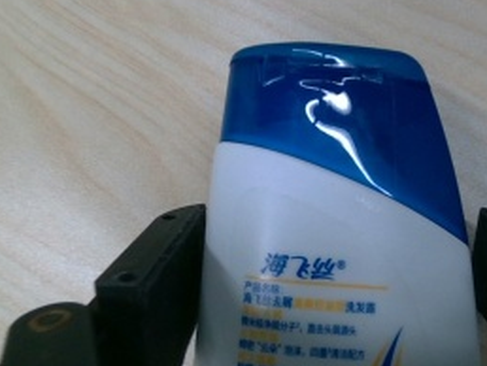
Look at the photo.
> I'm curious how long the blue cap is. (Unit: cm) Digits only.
4.5
